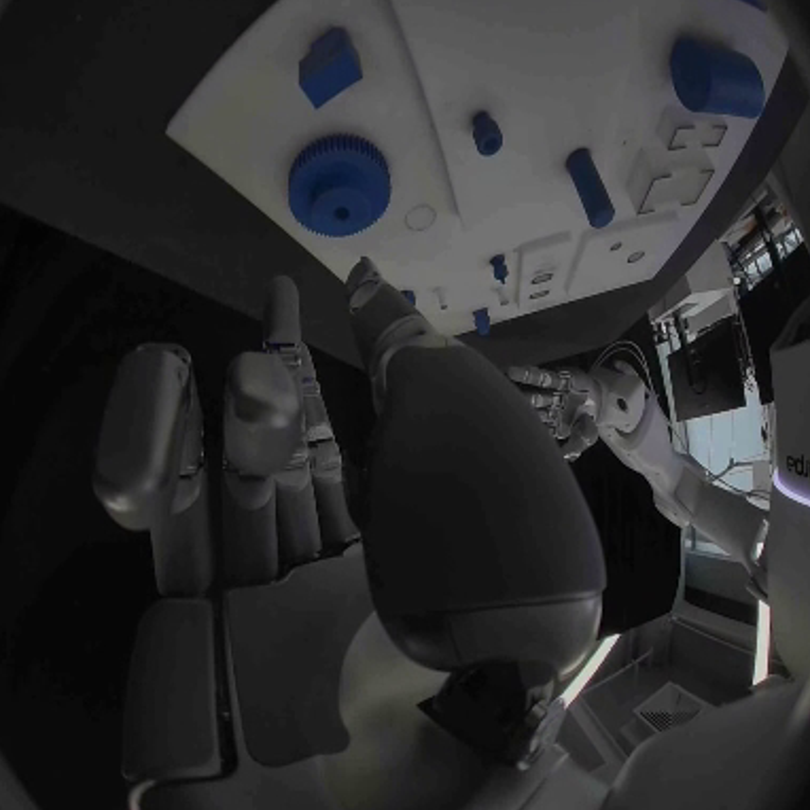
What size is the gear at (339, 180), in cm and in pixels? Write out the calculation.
Real size ≈ 5.0 cm
Edges: (339, 134), (339, 236)
Size in the image = 236 - 134 = 102 px
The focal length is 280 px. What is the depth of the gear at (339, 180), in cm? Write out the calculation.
Distance = focal length · real size / size in the image = 280 · 5.0 / 102 = 13.7 cm
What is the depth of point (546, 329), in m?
0.44
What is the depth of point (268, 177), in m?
0.14
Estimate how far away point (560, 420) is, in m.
0.36
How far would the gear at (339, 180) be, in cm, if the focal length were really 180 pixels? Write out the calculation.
Distance = focal length · real size / size in the image = 180 · 5.0 / 102 = 8.8 cm
